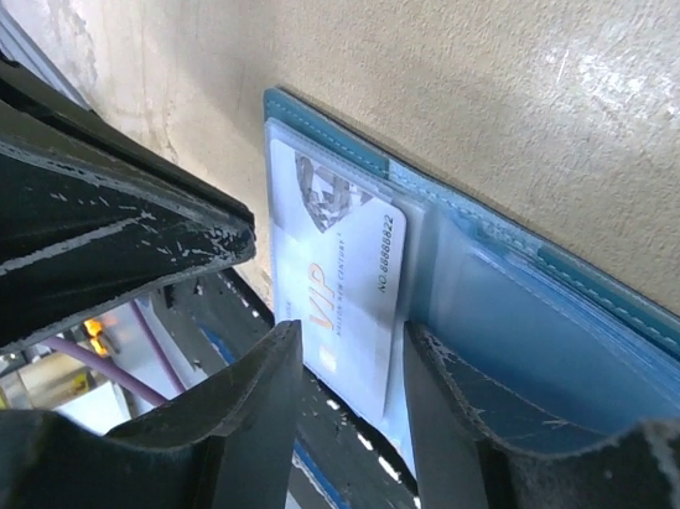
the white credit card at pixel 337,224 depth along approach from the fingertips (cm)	2.6
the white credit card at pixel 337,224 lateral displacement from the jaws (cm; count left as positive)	+0.4
